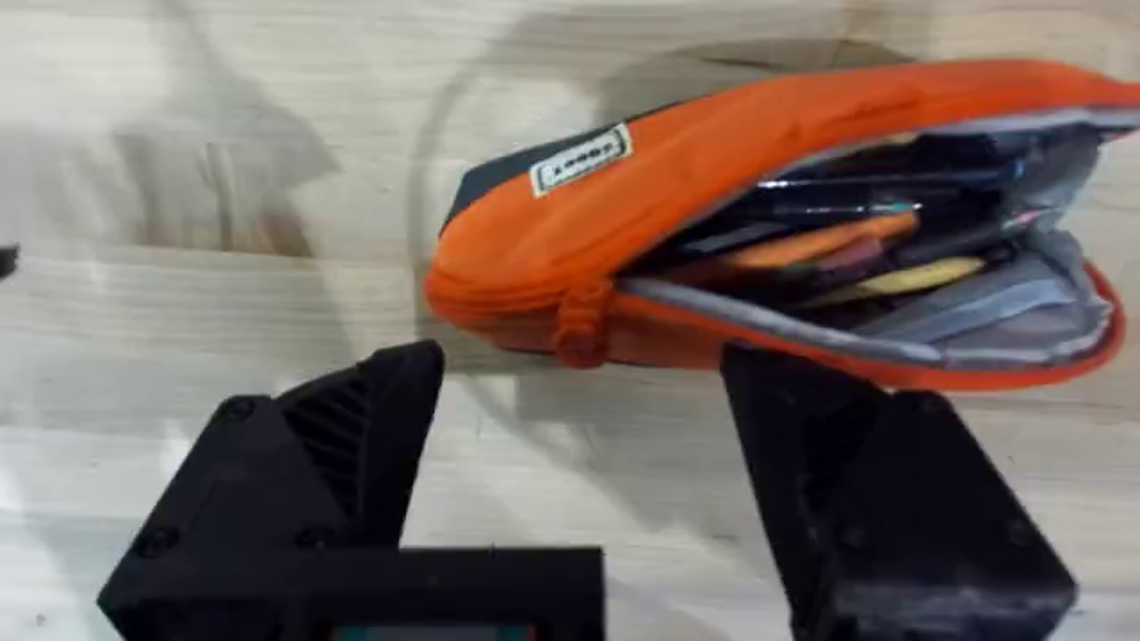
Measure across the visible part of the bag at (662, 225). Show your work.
True size ≈ 21.1 cm
Edge pixels: (446, 225), (1053, 225)
Size in pixels = 1053 - 446 = 607 px
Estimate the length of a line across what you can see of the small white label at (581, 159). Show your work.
True size ≈ 3.7 cm
Edge pixels: (531, 183), (629, 137)
Size in pixels = √((629 - 531)² + (183 - 137)²) = 108 px
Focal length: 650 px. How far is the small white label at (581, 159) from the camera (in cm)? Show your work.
Depth = focal length · true size / size in pixels = 650 · 3.7 / 108 = 22.3 cm
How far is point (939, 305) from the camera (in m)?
0.235
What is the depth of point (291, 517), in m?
0.140
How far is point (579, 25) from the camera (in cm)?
25.1
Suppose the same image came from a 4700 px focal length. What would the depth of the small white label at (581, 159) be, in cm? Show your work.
Depth = focal length · true size / size in pixels = 4700 · 3.7 / 108 = 161.0 cm
